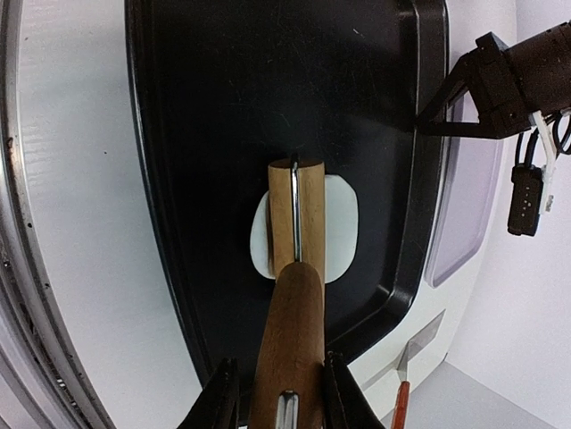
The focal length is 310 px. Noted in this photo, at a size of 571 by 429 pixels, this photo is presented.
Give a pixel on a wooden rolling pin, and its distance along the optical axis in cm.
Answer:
(299, 215), 15.0 cm

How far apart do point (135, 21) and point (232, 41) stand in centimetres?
5.0

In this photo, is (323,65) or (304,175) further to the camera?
(323,65)

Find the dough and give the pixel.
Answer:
(341,224)

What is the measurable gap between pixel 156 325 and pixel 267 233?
86 mm

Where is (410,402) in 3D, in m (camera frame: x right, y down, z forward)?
(0.318, 0.452, 0.600)

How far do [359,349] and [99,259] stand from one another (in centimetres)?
24.9

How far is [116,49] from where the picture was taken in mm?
107

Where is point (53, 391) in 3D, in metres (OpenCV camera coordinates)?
(-0.133, 0.103, 0.125)

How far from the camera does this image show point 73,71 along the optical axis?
0.100m

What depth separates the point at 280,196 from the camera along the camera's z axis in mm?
152

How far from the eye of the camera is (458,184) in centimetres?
34.7

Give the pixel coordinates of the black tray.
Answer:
[224,107]

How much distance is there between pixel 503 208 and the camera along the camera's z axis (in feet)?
1.765

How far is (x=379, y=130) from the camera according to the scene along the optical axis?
222 mm

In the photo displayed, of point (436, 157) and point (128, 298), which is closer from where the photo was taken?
point (128, 298)

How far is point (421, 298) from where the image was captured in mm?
391

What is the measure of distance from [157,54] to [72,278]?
0.373 feet

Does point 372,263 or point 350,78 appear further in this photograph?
point 372,263

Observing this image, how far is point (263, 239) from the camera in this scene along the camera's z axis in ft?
0.589
